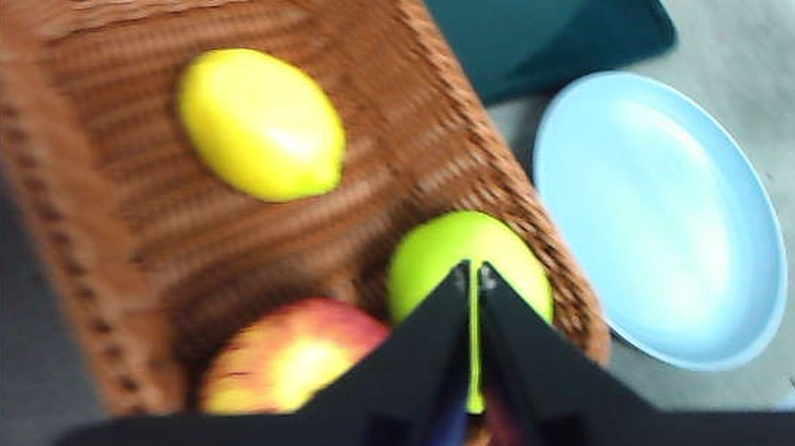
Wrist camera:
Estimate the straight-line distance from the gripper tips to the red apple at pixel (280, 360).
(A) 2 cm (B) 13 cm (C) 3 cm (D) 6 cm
B
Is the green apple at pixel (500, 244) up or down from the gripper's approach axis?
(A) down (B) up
A
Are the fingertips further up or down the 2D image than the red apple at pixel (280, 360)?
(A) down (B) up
B
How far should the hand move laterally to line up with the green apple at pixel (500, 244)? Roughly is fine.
right: 1 cm
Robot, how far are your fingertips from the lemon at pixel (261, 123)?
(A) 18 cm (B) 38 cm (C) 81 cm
A
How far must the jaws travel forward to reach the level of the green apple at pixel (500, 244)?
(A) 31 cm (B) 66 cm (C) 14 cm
C
